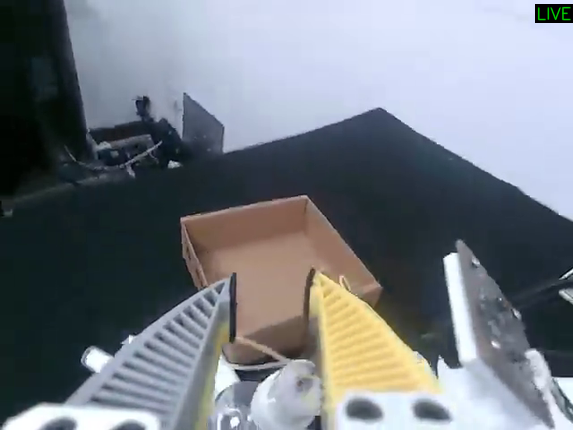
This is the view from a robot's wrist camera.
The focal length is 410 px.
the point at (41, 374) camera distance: 13.9 inches.
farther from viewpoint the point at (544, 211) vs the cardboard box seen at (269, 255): The point at (544, 211).
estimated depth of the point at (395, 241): 20.9 inches.
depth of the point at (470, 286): 5.0 inches.
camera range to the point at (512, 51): 22.6 inches.
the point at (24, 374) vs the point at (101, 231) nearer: The point at (24, 374).
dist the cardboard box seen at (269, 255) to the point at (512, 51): 17.7 inches.
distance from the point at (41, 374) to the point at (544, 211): 26.3 inches.
